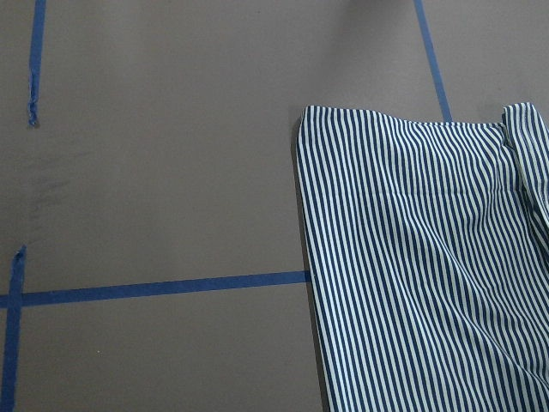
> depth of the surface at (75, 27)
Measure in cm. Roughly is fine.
~38 centimetres.
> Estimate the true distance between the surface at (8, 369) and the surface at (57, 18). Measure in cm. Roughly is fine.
~31 centimetres.
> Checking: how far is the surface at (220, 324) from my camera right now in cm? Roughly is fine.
~32 centimetres.
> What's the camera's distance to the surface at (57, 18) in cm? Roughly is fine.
~38 centimetres.
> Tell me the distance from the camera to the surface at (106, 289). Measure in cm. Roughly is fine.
~31 centimetres.
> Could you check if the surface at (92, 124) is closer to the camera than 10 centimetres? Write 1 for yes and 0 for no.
0
